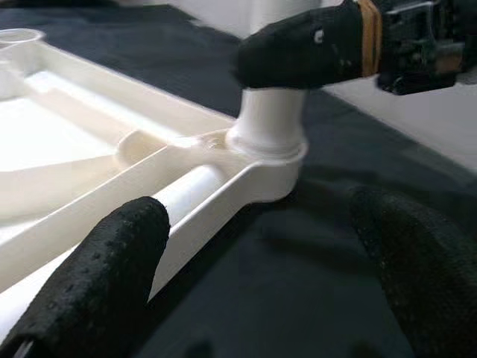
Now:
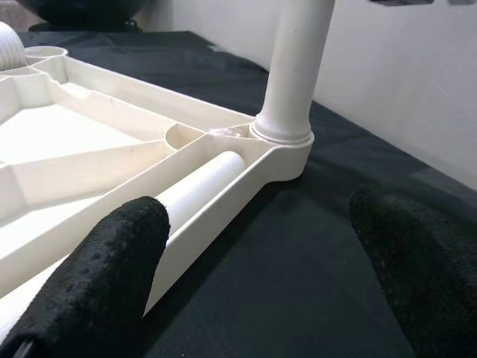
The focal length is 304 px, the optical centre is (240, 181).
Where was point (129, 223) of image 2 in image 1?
on the gripper
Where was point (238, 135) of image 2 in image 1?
[211, 145]
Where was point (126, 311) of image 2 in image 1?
on the gripper
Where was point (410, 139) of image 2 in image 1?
[407, 132]
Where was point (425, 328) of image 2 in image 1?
on the gripper
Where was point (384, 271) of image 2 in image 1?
on the gripper
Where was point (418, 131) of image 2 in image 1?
[416, 123]
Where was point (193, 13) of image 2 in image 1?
out of view
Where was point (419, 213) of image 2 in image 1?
on the gripper
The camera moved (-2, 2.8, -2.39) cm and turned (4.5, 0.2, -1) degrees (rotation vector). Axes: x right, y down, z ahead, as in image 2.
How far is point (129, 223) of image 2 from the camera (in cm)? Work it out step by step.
Same point in image 1: it moves with the camera, so can't triangulate
Estimated depth ≈ 7.5 cm
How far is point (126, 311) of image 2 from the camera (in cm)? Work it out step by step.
Same point in image 1: it moves with the camera, so can't triangulate
Estimated depth ≈ 6.8 cm
